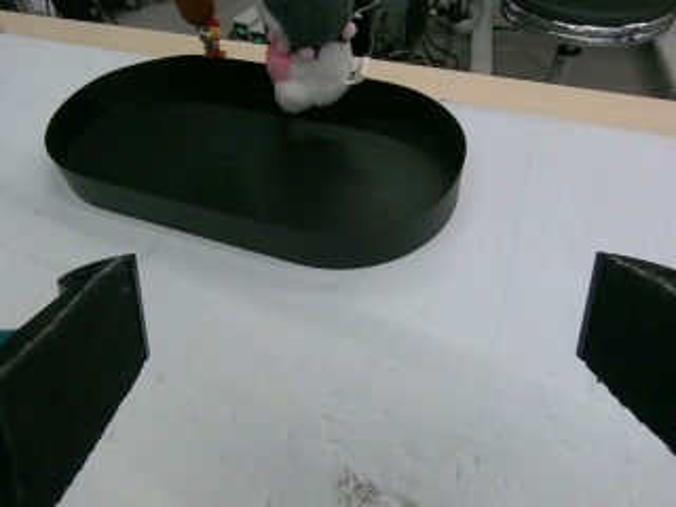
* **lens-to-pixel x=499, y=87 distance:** 41 cm
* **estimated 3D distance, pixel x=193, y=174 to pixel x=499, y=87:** 28 cm
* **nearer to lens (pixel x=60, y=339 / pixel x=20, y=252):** Pixel x=60, y=339
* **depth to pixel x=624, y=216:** 28 cm
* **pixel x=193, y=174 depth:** 32 cm
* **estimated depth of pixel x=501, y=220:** 28 cm
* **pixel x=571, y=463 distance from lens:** 19 cm
